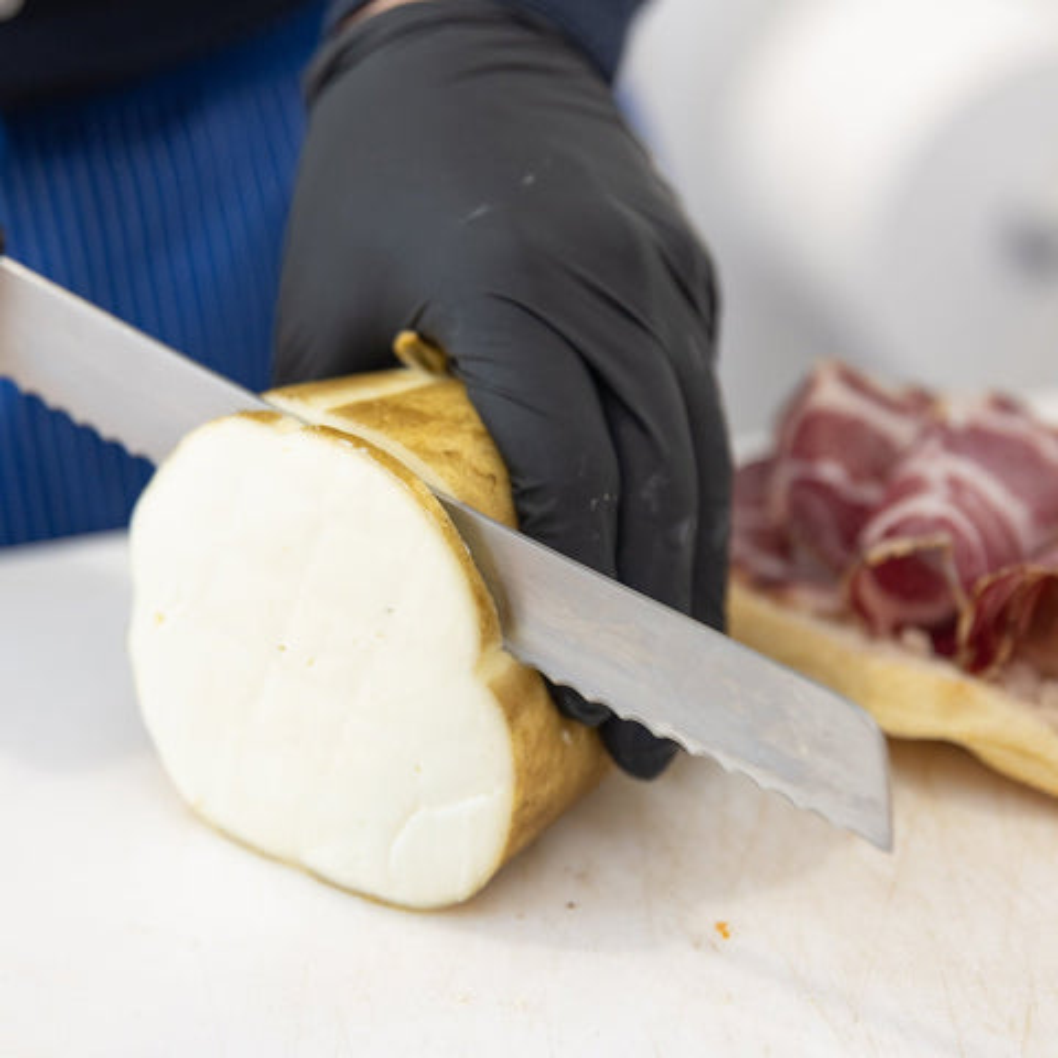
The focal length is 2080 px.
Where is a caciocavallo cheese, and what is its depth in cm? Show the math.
Location: (347, 644)
Edges: (258, 415), (444, 904)
Span in the image = √((444 - 258)² + (904 - 415)²) = 523 px
True span ≈ 11.0 cm
Distance = focal length × true span / span in the image = 2080 × 11.0 / 523 = 43.7 cm
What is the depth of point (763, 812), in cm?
48.6
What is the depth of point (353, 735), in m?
0.437
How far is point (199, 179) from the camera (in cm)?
63.5
